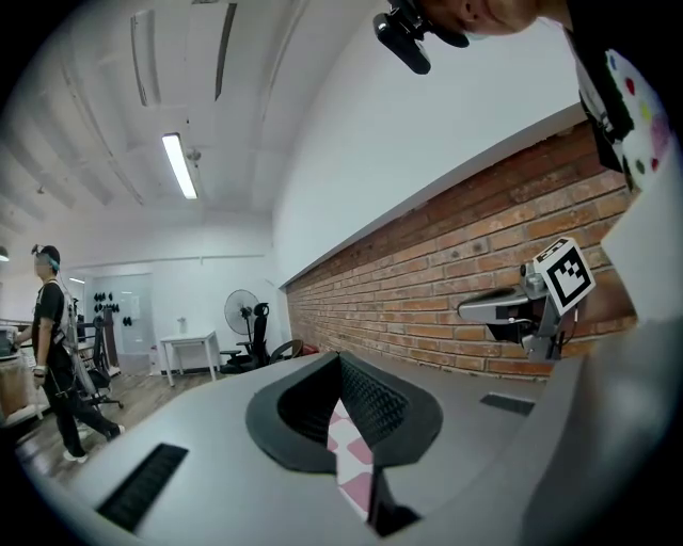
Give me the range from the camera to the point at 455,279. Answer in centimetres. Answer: 52.8 centimetres
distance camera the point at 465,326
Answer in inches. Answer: 19.3 inches
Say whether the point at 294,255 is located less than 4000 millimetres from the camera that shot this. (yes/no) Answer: yes
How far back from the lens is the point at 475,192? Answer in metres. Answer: 0.426 metres
